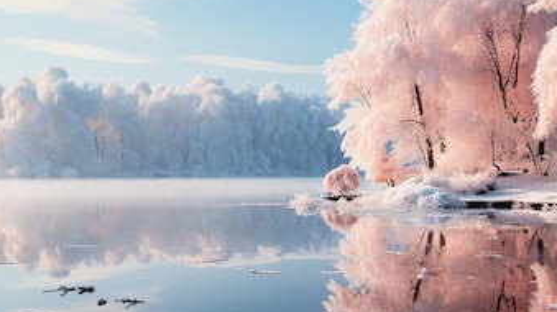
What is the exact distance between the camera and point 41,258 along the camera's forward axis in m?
14.1

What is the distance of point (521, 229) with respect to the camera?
1910 cm

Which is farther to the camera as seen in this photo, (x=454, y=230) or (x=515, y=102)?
(x=515, y=102)

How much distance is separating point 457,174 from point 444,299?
25329 millimetres

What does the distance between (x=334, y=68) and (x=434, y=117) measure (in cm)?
560

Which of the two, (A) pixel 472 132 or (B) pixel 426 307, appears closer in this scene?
(B) pixel 426 307

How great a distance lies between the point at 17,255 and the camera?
47.9 ft

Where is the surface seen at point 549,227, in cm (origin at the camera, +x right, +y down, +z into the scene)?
(682, 180, 1974)

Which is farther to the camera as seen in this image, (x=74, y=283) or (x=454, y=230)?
(x=454, y=230)

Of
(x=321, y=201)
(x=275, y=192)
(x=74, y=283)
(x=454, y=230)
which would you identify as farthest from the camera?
(x=275, y=192)

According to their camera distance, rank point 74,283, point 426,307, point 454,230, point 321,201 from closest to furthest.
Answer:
point 426,307, point 74,283, point 454,230, point 321,201

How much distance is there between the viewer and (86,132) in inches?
3128

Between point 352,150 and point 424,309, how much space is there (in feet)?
97.2

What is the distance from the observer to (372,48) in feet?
120

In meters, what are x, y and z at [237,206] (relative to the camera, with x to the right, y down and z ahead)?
(-1.60, 1.97, 31.04)

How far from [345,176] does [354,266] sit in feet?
81.8

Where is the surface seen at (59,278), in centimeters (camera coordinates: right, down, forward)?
(-326, 183, 1187)

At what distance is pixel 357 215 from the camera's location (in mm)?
25551

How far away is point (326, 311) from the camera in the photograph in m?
9.04

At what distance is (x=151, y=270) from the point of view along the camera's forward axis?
505 inches

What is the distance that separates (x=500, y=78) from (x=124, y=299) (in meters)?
29.6

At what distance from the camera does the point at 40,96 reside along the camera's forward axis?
79.6 metres

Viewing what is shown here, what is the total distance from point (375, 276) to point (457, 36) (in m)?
28.2
